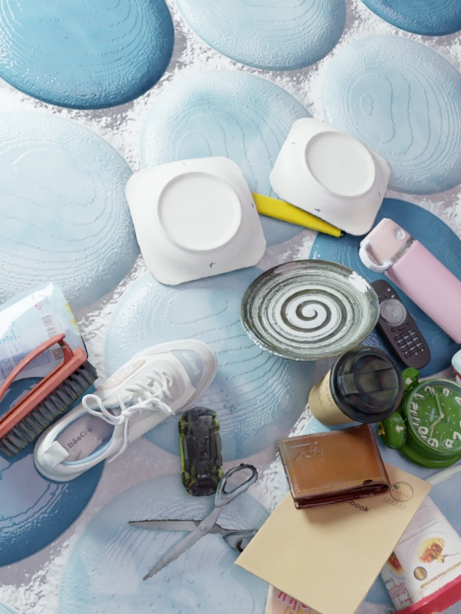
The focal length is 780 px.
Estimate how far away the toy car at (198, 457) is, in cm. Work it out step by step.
Edges: (198, 406), (203, 496)
Real size across the line of sight: about 10.6 cm
Size in pixels = sqrt((203 - 198)^2 + (496 - 406)^2) = 90 px
Distance = focal length * real size / size in pixels = 780 * 10.6 / 90 = 91.9 cm
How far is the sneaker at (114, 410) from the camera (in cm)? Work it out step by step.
Edges: (35, 468), (210, 347)
Real size across the line of sight: about 24.3 cm
Size in pixels = sqrt((210 - 35)^2 + (468 - 347)^2) = 213 px
Distance = focal length * real size / size in pixels = 780 * 24.3 / 213 = 89.0 cm
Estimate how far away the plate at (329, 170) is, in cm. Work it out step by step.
Edges: (280, 150), (382, 202)
Real size across the line of sight: about 16.1 cm
Size in pixels = sqrt((382 - 280)^2 + (202 - 150)^2) = 114 px
Distance = focal length * real size / size in pixels = 780 * 16.1 / 114 = 110.2 cm
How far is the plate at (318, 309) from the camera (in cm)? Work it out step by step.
Edges: (240, 307), (379, 307)
Real size across the line of sight: about 17.8 cm
Size in pixels = 379 - 240 = 139 px
Distance = focal length * real size / size in pixels = 780 * 17.8 / 139 = 99.9 cm
